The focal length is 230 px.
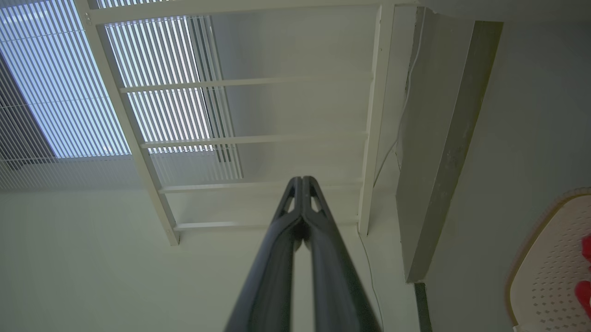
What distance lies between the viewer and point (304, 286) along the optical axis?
0.91 metres

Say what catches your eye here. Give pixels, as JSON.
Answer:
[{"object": "basket", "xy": [554, 258]}]

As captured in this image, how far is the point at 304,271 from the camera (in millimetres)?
928
